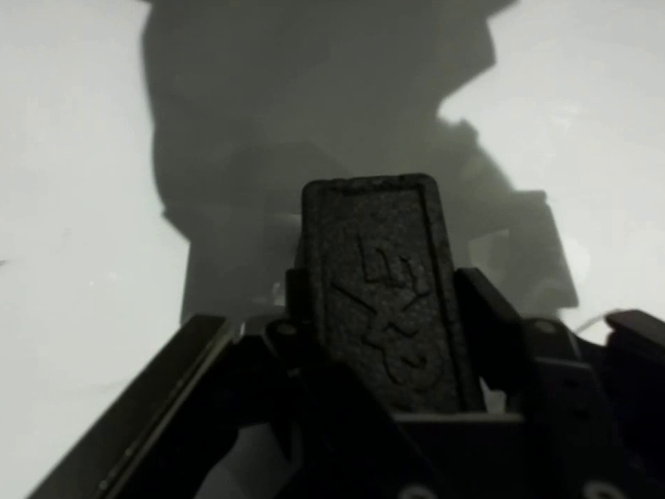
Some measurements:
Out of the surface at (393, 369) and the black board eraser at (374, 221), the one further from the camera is the black board eraser at (374, 221).
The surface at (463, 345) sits 0.15 metres from the camera.
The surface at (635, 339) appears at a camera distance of 0.12 metres.
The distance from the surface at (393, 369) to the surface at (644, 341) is 0.06 metres.
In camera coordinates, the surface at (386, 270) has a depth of 0.16 metres.
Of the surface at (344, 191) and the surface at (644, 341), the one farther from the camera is the surface at (344, 191).
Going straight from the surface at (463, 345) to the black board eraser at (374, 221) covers 0.05 metres.
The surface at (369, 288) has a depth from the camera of 0.16 metres.
